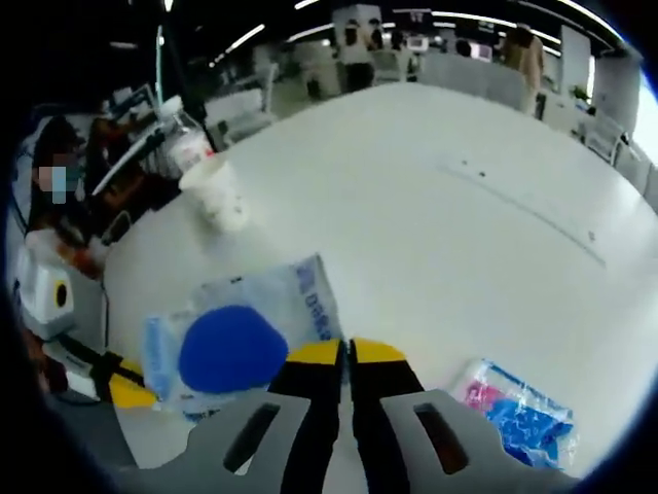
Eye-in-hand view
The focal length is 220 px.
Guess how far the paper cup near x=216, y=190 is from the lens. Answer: 19.7 cm.
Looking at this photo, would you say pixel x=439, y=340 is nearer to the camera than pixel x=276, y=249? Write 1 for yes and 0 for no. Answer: 1
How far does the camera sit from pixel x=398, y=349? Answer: 13.6 cm.
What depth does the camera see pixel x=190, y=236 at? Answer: 25.9 cm.
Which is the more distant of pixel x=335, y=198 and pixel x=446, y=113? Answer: Pixel x=446, y=113.
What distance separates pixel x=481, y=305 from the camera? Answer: 14.2 cm.
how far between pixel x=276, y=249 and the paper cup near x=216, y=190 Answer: 8.9 cm.
